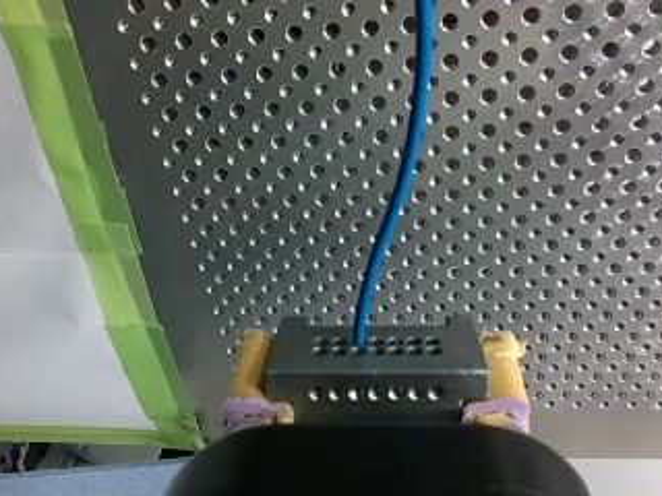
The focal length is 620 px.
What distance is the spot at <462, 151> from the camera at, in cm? I'd estimate 35.5 cm.
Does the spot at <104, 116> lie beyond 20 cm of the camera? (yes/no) Yes.
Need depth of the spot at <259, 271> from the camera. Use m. I'd say 0.428 m.
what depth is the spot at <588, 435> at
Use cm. Approximately 48.2 cm.
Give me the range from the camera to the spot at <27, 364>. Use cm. Looks like 52.2 cm.
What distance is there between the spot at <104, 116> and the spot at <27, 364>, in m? 0.253 m
